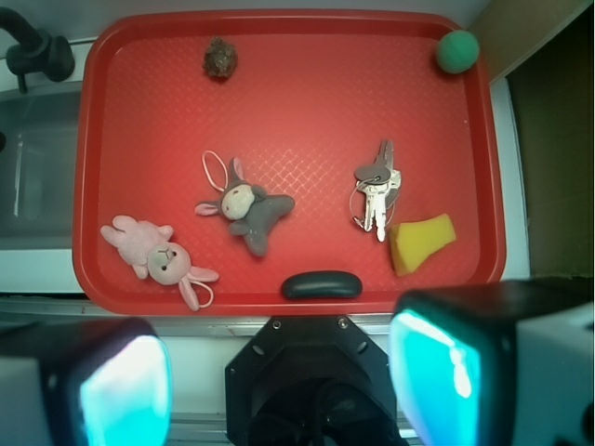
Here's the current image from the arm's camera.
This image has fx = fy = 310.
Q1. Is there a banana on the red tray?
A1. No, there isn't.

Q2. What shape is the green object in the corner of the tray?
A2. Round, like a ball.

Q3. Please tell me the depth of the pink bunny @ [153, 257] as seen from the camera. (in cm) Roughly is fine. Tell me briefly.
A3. The depth is 25 cm.

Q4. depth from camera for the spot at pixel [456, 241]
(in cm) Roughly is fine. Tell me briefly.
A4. The spot at pixel [456, 241] sits about 29 cm away.

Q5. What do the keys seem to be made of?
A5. The keys seem to be made of metal.

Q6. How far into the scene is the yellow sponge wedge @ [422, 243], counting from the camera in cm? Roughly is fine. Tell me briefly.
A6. It's 27 cm away.

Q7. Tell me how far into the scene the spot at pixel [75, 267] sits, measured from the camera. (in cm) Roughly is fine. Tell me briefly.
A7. Roughly 27 cm.

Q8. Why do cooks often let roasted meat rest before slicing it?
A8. So it keeps more of its juices.

